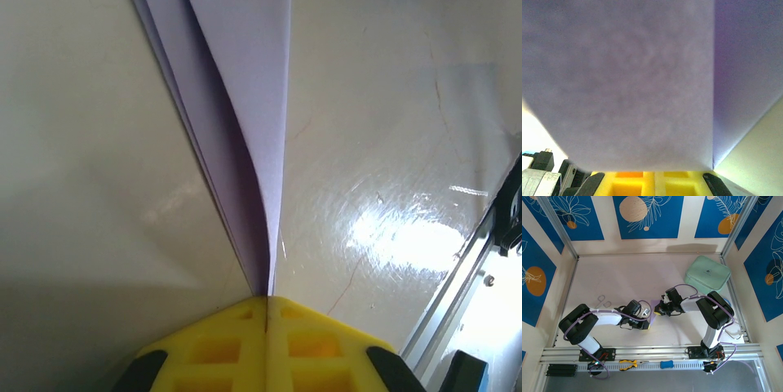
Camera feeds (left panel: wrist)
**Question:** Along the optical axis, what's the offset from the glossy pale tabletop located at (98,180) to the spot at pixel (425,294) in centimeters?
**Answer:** ~12.8 cm

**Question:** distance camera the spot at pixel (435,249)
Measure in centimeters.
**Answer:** ~18.2 cm

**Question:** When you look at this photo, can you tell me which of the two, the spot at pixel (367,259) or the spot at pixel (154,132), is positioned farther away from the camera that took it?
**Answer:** the spot at pixel (367,259)

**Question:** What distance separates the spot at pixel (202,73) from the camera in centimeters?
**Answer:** ~6.8 cm

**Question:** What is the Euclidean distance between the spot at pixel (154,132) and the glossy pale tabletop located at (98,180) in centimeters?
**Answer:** ~1.4 cm

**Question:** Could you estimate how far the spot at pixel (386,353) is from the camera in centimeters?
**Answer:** ~6.2 cm

